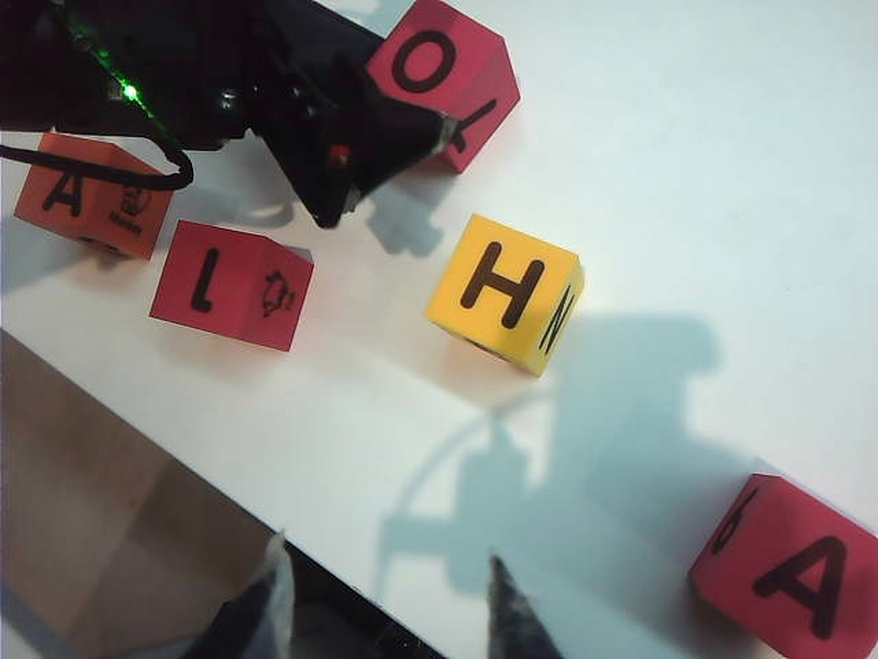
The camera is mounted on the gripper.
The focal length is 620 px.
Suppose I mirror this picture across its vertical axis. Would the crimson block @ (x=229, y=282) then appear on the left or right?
Right
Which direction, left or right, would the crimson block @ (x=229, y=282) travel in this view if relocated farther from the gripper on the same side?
Left
